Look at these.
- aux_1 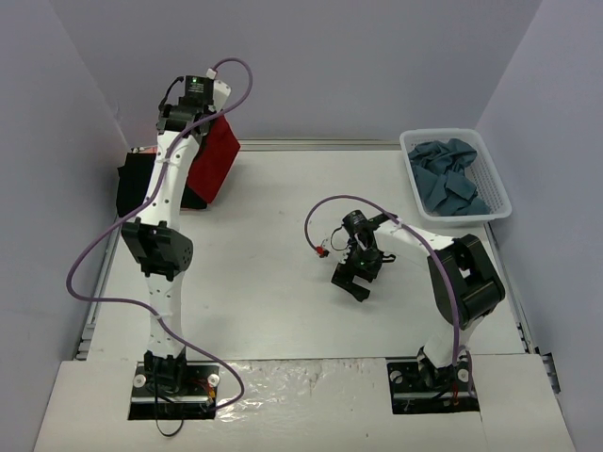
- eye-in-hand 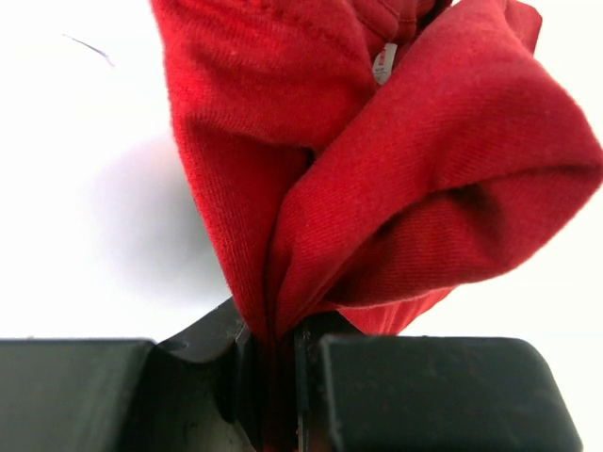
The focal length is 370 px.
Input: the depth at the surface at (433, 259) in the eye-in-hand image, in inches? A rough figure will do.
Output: Approx. 4 inches
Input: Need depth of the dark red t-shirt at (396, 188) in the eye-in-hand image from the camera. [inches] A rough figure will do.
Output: Approx. 3 inches
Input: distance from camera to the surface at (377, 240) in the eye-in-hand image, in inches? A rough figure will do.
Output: Approx. 4 inches
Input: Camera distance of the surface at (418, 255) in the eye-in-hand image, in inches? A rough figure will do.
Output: Approx. 4 inches
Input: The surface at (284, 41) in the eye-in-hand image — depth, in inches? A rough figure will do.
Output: Approx. 3 inches
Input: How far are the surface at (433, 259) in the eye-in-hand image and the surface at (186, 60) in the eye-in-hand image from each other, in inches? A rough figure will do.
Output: Approx. 3 inches
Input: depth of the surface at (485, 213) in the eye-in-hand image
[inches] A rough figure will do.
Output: Approx. 4 inches
